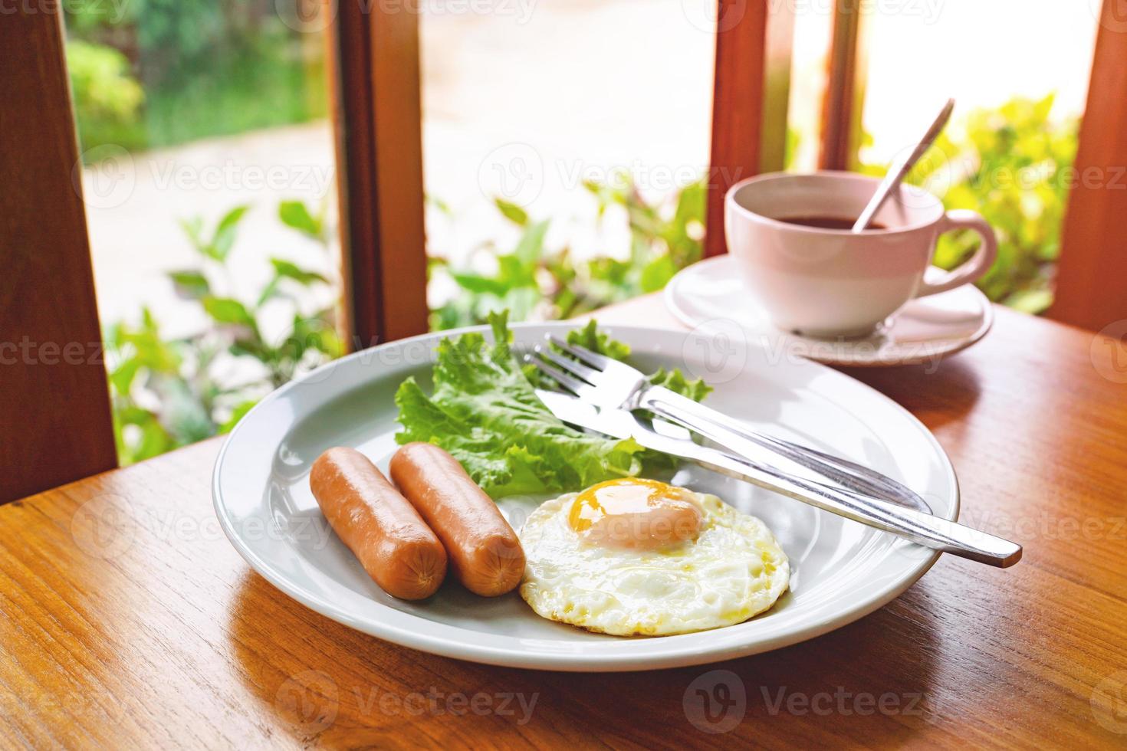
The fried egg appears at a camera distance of 50.2 cm.
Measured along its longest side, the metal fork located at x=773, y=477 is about 17.5 cm.
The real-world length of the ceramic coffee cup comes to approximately 11.7 cm.
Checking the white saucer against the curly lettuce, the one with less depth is the curly lettuce.
